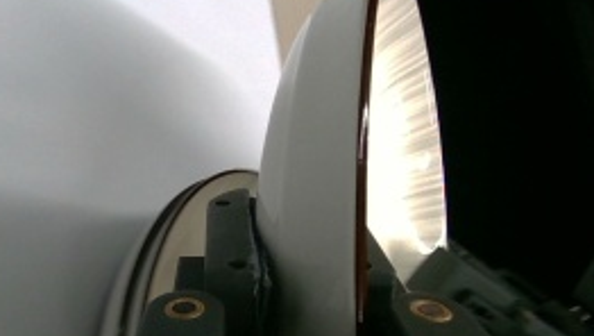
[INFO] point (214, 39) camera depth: 12.1 in.
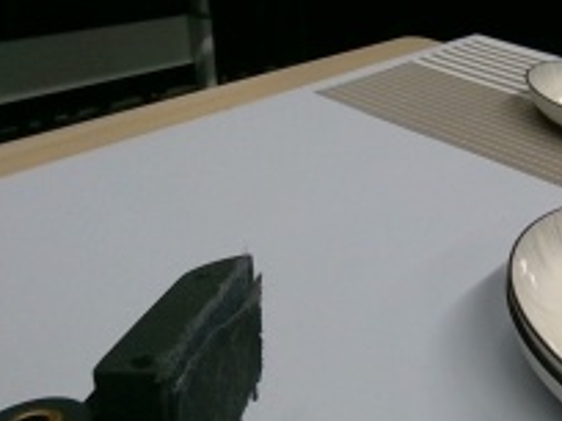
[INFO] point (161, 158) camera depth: 17.7 in.
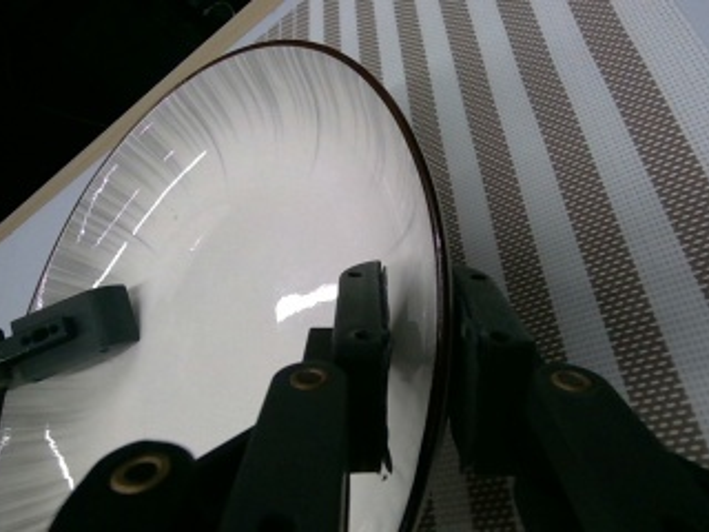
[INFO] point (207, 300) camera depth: 7.2 in.
